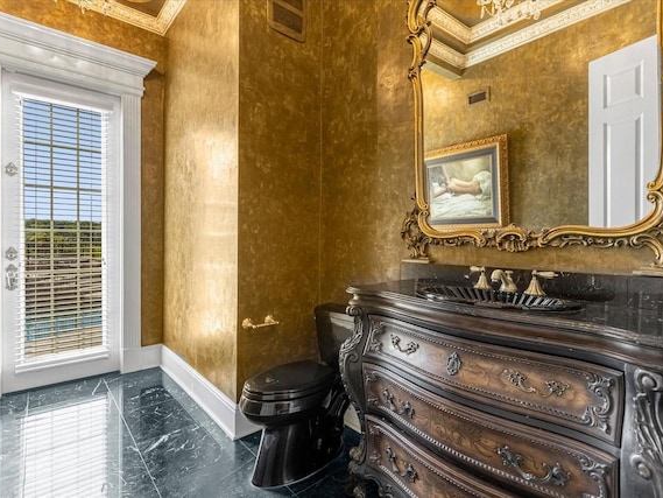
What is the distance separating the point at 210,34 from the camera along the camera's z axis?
2.40 m

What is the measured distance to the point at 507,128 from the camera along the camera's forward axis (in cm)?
149

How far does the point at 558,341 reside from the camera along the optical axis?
876mm

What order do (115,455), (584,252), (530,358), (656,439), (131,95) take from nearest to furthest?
(656,439)
(530,358)
(584,252)
(115,455)
(131,95)

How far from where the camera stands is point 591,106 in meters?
1.25

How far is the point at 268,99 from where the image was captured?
2.16 m

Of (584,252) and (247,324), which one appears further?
(247,324)

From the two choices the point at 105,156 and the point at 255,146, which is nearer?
the point at 255,146

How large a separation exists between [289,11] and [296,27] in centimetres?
10

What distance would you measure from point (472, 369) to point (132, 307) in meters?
3.10

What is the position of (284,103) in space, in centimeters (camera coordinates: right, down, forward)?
(-31, -97, 224)

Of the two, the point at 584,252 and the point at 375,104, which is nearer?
the point at 584,252

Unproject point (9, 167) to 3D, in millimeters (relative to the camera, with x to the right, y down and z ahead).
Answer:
(-2496, -635, 2696)

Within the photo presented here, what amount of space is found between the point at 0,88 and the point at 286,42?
2256 mm

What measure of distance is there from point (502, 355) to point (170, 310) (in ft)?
9.68

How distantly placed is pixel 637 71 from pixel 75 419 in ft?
11.6

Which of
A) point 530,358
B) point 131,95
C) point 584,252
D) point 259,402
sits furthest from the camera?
point 131,95

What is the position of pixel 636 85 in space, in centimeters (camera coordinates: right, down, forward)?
(108, -58, 115)

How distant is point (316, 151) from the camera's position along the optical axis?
2400mm

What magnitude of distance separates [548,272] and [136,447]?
2.40 meters

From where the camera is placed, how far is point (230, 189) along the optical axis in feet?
6.99

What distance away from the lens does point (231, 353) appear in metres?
2.13

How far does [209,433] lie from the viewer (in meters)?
2.16
